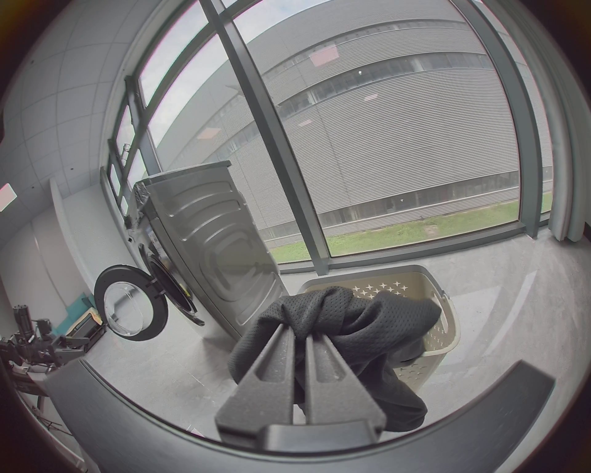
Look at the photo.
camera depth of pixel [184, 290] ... 0.455 m.
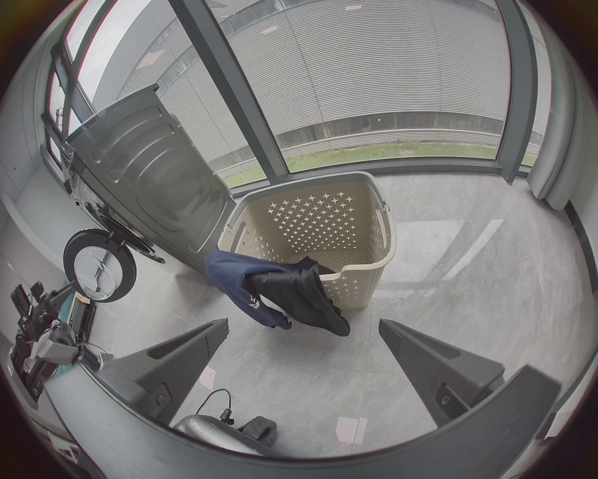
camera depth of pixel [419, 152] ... 0.746 m.
